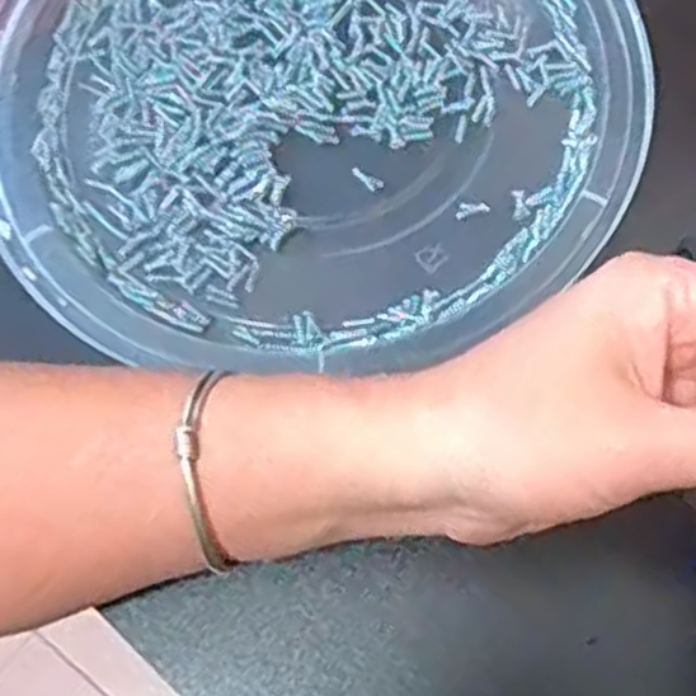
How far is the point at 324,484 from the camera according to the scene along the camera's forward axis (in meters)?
0.239

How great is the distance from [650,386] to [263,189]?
17.0cm

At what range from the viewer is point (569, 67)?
342 mm

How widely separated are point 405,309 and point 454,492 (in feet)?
0.324

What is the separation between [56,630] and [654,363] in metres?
1.040

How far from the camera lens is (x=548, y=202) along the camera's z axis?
1.056ft

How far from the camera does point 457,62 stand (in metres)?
0.348

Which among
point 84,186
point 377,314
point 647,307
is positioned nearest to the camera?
point 647,307

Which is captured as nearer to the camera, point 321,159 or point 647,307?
point 647,307

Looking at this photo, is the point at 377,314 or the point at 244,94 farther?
the point at 244,94

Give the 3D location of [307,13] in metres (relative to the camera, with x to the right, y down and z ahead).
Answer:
(-0.014, -0.130, 0.361)

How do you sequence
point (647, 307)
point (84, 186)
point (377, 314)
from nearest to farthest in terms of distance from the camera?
point (647, 307) < point (377, 314) < point (84, 186)

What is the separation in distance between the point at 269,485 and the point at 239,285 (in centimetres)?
10.5

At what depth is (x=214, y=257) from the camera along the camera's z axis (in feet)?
1.090

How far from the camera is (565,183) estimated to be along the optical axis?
12.72 inches

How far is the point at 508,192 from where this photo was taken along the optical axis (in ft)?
1.071

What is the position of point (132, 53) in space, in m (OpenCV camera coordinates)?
(-0.078, -0.111, 0.363)

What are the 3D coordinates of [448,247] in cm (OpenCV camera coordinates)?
(3.7, -3.6, 32.4)

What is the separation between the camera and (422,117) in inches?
13.49

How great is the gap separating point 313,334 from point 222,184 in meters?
0.067

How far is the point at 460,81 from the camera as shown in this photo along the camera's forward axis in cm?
34.5

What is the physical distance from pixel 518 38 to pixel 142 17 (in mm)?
144

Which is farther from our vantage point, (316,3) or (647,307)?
(316,3)
